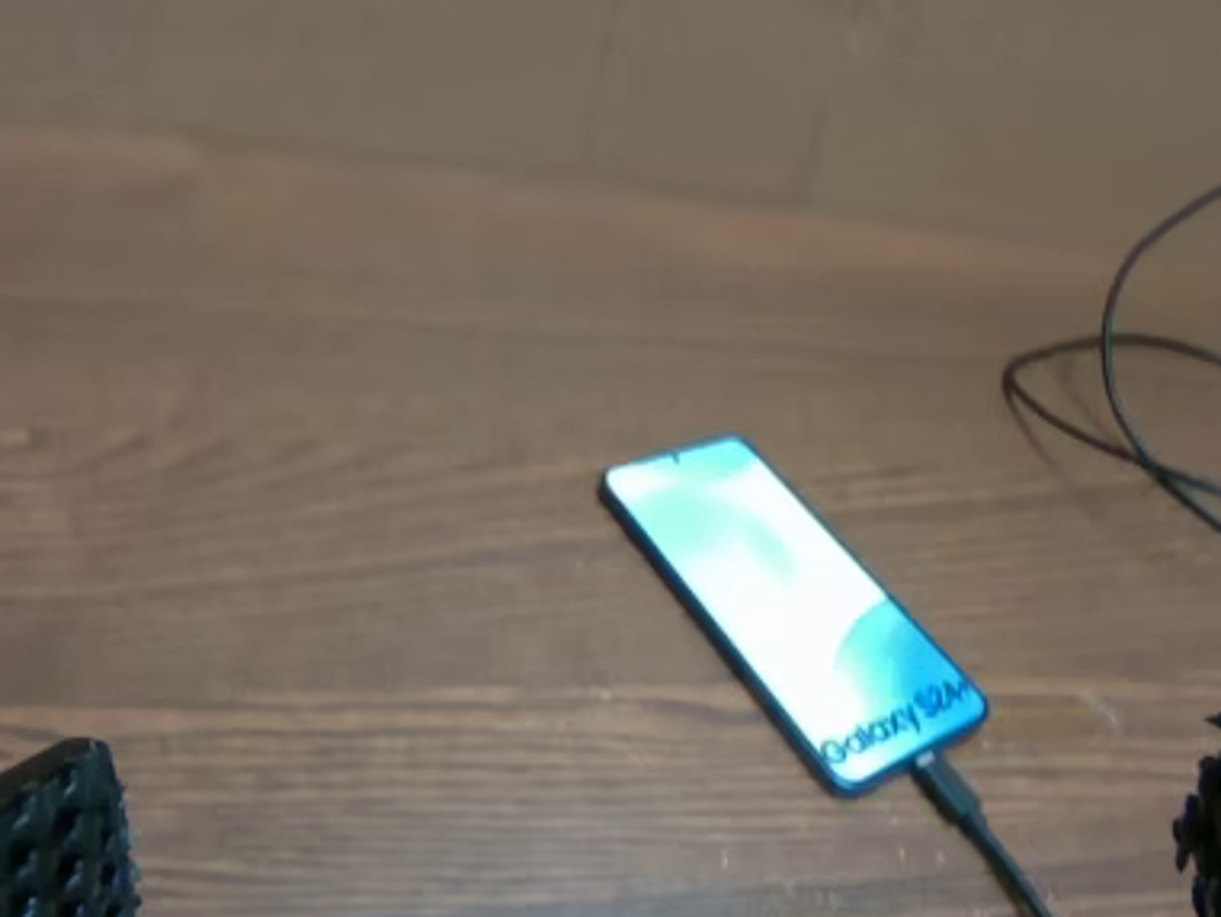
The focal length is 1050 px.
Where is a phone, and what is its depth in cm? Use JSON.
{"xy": [796, 617], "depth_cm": 38.2}
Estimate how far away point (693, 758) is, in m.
0.337
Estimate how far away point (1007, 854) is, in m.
0.326
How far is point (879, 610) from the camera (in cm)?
39.4
